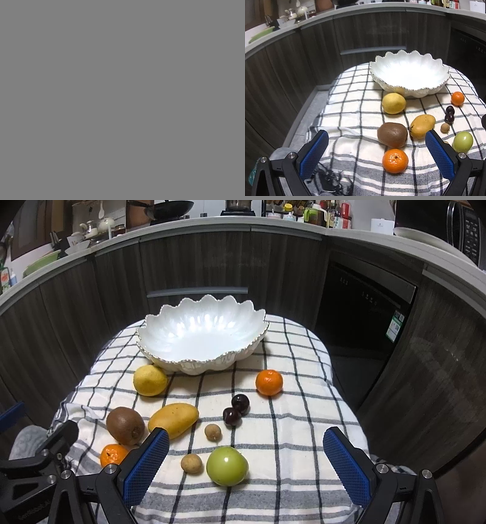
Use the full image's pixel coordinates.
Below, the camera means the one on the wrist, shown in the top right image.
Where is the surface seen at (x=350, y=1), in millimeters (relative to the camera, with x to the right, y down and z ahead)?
(-170, -929, 848)

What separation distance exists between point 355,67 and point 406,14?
0.632 m

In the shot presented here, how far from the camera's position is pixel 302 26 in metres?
0.832

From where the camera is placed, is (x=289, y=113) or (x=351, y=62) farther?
(x=351, y=62)

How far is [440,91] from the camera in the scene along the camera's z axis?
345 mm

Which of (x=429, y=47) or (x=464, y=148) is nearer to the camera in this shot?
(x=464, y=148)

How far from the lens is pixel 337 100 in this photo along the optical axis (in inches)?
15.09

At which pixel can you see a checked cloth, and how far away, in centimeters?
[355, 105], 35.4 centimeters

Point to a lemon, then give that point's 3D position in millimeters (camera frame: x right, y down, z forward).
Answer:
(393,103), at (68, 14, 276)

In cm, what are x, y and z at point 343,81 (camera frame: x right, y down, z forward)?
(-9.2, -7.0, 47.8)

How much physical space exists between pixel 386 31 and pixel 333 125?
84.5cm

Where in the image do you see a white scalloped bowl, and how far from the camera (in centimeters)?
[408,74], 44.3 centimeters

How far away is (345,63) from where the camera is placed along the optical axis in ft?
3.486

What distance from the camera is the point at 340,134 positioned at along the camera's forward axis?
0.272m

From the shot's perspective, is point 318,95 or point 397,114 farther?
point 318,95

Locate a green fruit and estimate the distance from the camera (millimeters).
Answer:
[463, 141], 160 millimeters

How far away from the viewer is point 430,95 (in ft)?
1.116

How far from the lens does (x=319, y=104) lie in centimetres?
115.1

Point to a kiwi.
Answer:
(392, 135)

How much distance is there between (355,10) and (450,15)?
78.3 centimetres

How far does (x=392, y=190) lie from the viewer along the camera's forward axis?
159mm

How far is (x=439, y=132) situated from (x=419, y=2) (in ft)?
4.057

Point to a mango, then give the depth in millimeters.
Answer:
(422, 126), 220 millimeters
